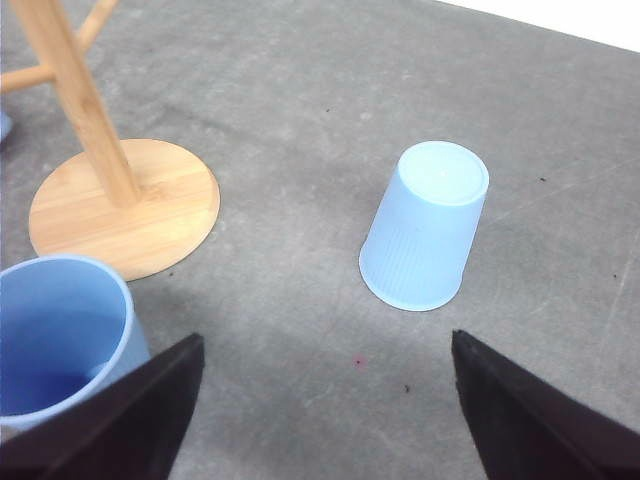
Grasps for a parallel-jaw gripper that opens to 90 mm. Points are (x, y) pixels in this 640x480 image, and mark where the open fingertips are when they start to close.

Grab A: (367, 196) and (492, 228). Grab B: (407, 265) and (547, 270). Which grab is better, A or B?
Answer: A

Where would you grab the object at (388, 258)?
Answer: [[369, 194], [490, 234]]

